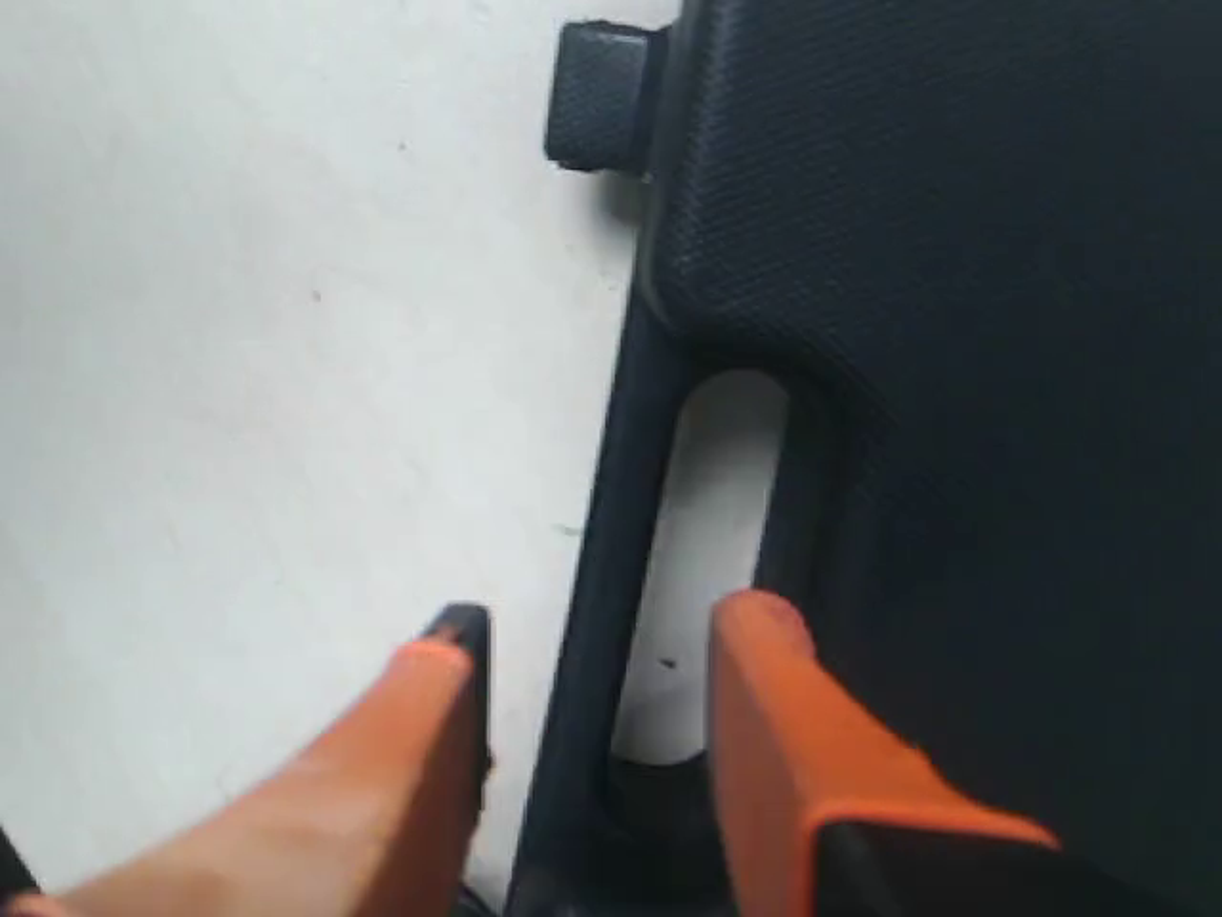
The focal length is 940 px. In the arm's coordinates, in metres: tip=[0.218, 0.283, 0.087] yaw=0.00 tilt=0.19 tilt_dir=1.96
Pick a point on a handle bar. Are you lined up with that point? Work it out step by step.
Handle bar: pixel (606, 497)
Spot straight below the gripper: (620, 554)
Gap right in the picture ≈ -0.002 m
Gap up in the picture ≈ 0.010 m
Picture right, in the arm's axes = (cos(yaw), sin(yaw)) = (cos(0.00), sin(0.00)) = (1.000, 0.000)
Picture up, in the arm's axes = (-sin(yaw), cos(yaw)) = (0.000, 1.000)
Move = gap right × picture right + gap up × picture up = -0.002 × (1.000, 0.000) + 0.010 × (0.000, 1.000) = (-0.002, 0.010) m
Goal = tip + move = (0.218, 0.283) + (-0.002, 0.010) = (0.216, 0.293) m
Distance to move = √((-0.002)² + 0.010²) = 0.010 m
Lined up (within 0.02 m)? 0.010 < 0.02, so yes
